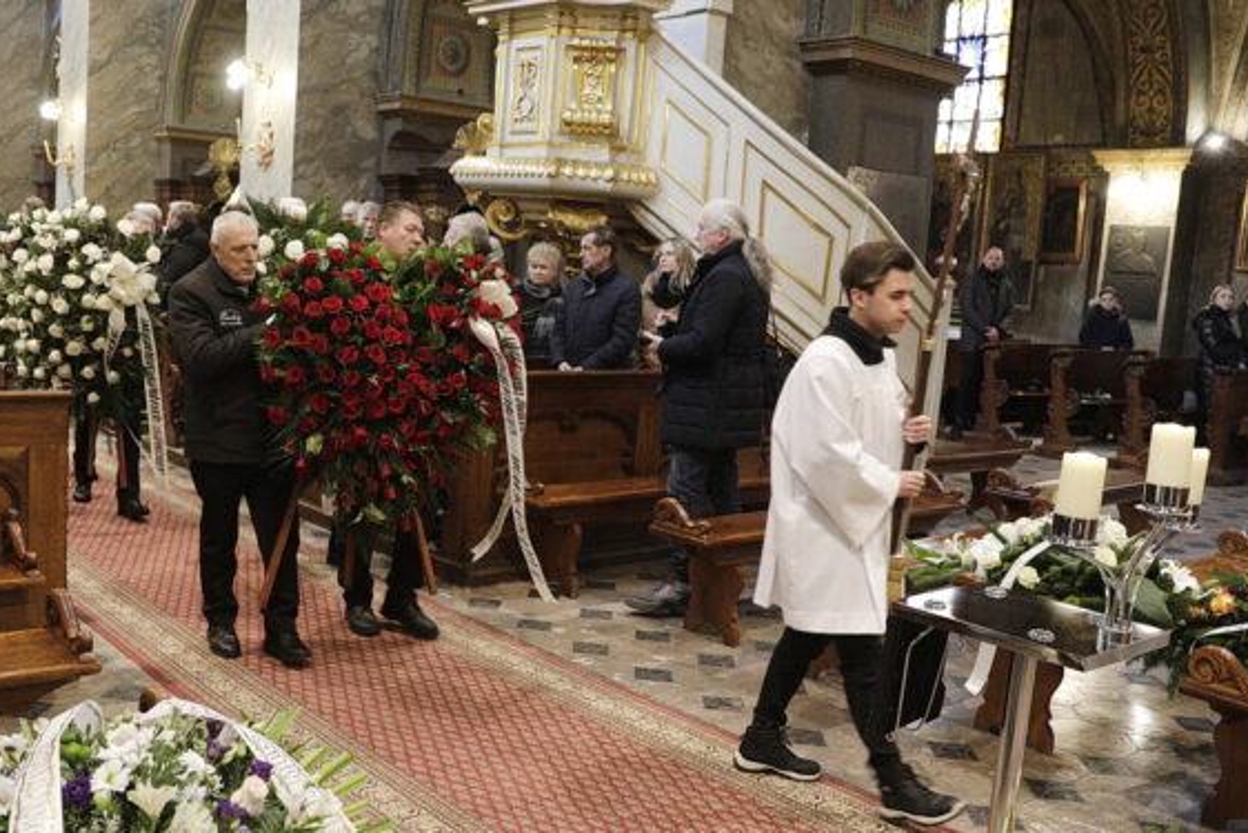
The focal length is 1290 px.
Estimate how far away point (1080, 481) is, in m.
2.850
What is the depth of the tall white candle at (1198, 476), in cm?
293.7
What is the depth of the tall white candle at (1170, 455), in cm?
274.8
